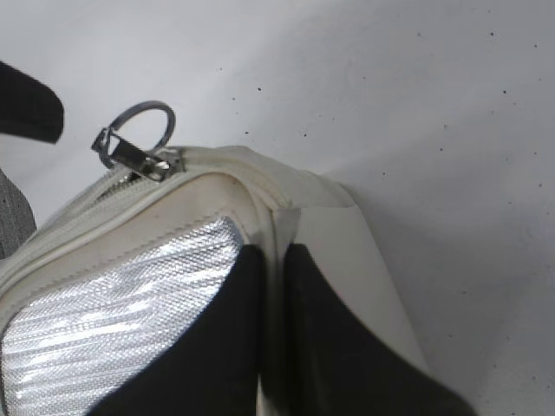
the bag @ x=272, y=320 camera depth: 10 cm
